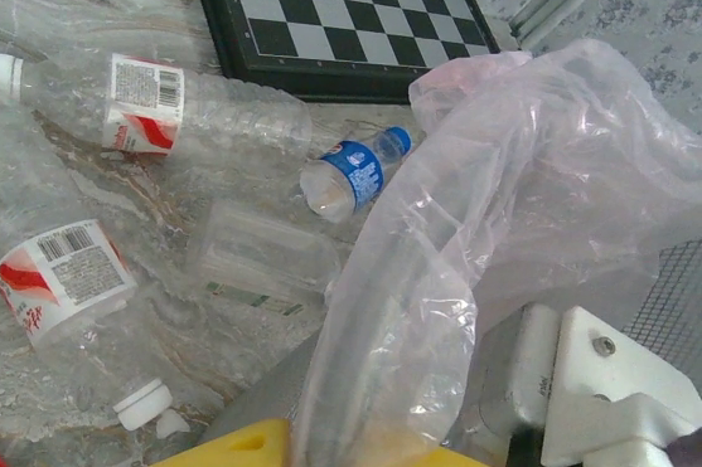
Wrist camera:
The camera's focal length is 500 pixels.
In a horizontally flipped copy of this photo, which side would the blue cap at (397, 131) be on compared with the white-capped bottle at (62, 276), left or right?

left

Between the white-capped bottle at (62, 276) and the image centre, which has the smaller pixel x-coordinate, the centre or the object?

the object

